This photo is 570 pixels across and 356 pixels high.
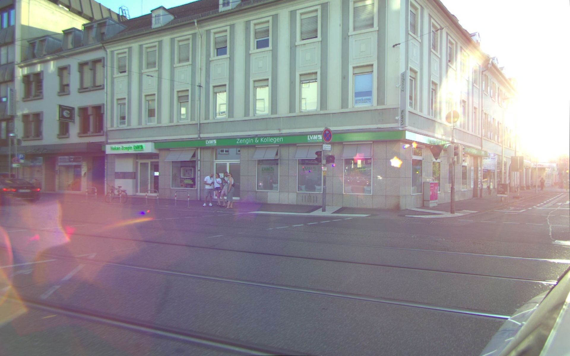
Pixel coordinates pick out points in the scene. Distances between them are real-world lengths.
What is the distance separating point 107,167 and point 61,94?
6672 millimetres

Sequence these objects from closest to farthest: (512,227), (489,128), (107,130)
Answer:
(512,227) < (107,130) < (489,128)

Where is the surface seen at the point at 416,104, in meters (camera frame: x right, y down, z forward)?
(7.28, -3.64, 15.80)

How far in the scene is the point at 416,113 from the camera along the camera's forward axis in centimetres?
1550

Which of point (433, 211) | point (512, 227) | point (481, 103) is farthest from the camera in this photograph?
point (481, 103)

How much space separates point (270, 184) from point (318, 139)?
3674mm

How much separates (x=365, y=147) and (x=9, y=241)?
521 inches

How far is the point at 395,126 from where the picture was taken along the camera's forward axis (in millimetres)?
14238

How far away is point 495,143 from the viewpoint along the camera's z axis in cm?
2724

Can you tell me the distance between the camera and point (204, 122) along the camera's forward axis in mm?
18755

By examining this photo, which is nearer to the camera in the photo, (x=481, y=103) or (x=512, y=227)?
(x=512, y=227)

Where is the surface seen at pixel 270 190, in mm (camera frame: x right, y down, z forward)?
(-613, 865, 16820)

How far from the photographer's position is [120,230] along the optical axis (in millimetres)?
7981

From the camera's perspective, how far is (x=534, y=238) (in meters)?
7.57

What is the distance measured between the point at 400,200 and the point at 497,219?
3.78m

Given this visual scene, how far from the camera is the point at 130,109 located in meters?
21.3

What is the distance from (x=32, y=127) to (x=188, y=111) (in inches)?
674

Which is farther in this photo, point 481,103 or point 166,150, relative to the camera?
point 481,103

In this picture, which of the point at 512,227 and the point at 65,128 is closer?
the point at 512,227

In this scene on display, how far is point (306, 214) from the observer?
12.6 m

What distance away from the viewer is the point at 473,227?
9280 mm

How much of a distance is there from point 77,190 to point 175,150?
33.9 feet

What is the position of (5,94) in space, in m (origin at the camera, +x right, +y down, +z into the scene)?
(-26.20, -7.31, 27.98)
